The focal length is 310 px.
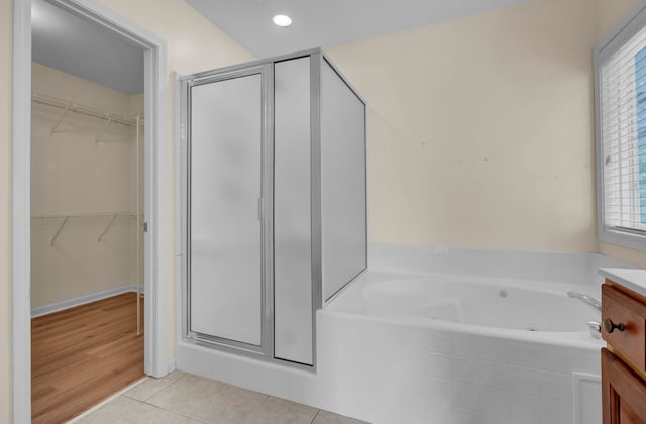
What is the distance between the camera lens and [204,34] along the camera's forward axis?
232cm

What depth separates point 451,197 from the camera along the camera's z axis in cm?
239

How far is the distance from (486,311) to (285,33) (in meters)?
2.57

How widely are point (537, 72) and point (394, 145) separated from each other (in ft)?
3.50

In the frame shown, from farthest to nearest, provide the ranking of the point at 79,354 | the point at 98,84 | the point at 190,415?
the point at 98,84, the point at 79,354, the point at 190,415

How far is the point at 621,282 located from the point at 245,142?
1735 mm

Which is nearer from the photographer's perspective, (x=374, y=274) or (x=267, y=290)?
(x=267, y=290)

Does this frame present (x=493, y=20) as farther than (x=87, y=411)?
Yes

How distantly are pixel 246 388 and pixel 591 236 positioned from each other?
2388mm

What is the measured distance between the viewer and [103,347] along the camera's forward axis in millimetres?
2363

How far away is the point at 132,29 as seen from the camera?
1793 millimetres

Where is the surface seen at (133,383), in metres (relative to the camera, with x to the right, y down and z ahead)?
(-1.13, 1.03, 1.89)

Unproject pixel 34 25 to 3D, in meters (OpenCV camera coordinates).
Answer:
(-2.15, -1.39, 2.34)

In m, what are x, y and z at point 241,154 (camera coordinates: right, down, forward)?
(-0.49, -0.34, 1.90)

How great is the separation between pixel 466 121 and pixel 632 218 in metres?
1.13

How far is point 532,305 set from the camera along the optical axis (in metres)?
2.04

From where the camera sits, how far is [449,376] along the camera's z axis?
1407mm

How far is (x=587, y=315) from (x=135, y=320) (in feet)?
11.5

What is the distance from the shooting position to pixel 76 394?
70.1 inches

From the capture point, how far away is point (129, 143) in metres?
3.96

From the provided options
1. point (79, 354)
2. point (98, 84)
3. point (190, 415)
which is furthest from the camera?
point (98, 84)

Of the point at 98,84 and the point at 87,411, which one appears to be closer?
the point at 87,411

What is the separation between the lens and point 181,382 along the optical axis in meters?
1.90
